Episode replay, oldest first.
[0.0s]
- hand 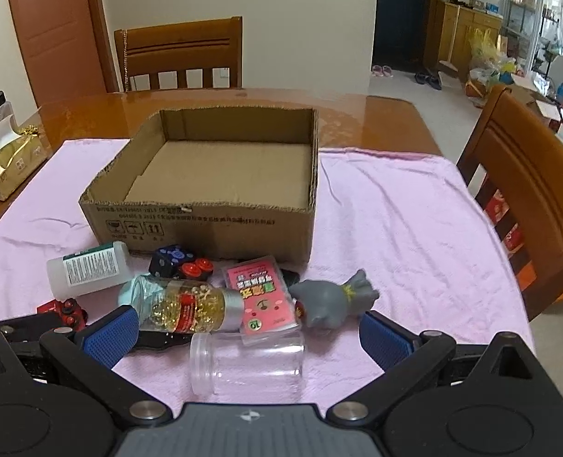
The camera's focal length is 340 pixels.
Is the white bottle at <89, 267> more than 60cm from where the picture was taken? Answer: No.
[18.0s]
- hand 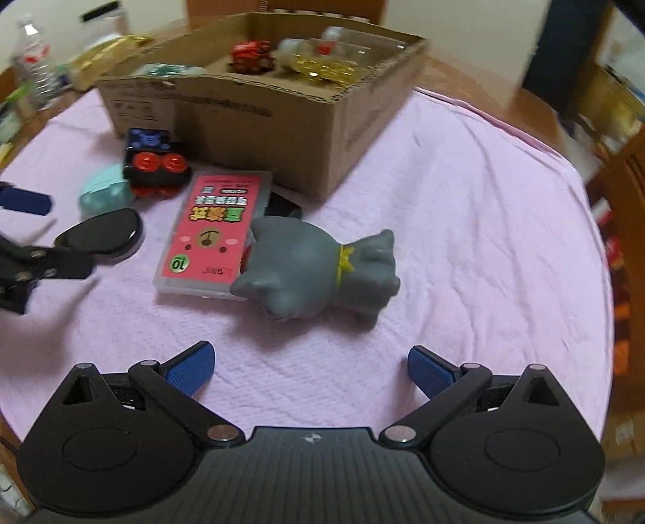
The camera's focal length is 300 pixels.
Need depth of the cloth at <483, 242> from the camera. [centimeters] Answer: 18.5
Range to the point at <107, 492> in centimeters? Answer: 3.2
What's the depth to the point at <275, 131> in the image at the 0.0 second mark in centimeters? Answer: 52.0
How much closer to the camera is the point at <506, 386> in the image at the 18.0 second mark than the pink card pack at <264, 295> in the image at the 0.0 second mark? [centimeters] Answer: 24.3
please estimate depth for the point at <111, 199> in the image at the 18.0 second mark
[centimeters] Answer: 18.0
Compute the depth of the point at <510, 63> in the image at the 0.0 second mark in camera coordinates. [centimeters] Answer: 275.5
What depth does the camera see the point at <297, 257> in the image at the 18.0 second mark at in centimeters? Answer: 13.4
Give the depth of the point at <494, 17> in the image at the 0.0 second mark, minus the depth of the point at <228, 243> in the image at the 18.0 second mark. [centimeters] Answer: 251.4
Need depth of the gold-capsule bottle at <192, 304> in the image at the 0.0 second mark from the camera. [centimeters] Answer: 26.3
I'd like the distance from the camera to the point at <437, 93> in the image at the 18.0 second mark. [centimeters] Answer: 29.0
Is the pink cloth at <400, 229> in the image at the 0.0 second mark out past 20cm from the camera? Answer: Yes.
